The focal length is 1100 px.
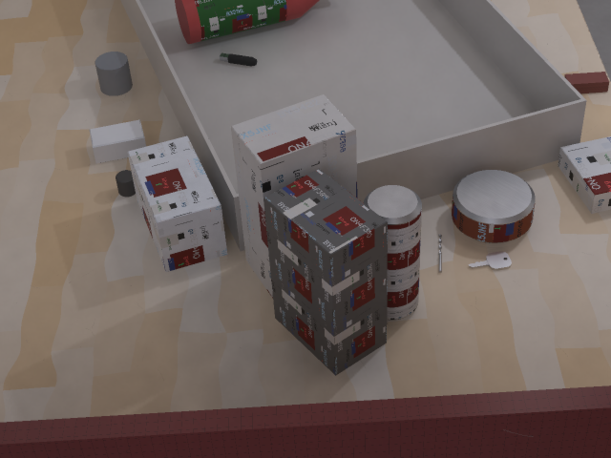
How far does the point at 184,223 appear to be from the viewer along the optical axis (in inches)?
43.08

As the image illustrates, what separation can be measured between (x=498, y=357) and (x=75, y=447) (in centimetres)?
41.5

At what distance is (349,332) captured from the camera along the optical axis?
3.260 ft

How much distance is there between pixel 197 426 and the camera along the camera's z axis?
0.803 metres

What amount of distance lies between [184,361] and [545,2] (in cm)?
74.7

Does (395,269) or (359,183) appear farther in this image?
(359,183)

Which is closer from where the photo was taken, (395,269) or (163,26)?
(395,269)

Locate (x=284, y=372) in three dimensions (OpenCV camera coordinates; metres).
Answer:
(-0.019, 0.134, 1.025)

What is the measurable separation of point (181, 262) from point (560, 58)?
0.567 meters

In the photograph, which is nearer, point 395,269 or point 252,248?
point 395,269

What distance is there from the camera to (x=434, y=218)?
1169mm

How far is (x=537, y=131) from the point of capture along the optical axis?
118.9 cm

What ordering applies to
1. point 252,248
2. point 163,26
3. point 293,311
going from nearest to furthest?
point 293,311 → point 252,248 → point 163,26

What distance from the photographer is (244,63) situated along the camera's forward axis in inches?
54.46

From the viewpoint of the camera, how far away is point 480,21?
1373 mm

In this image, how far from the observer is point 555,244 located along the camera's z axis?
113.2 centimetres

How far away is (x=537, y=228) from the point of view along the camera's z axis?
115.1 cm

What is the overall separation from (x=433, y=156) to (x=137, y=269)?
13.02 inches

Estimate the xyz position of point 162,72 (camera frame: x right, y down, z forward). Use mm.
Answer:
(-172, -189, 1326)

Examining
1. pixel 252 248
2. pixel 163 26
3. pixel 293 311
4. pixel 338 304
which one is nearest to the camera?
pixel 338 304

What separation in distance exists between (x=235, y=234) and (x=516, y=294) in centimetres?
29.4

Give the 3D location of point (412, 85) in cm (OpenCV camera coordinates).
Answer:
(13.1, -17.5, 134.2)

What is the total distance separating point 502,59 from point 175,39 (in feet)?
1.394
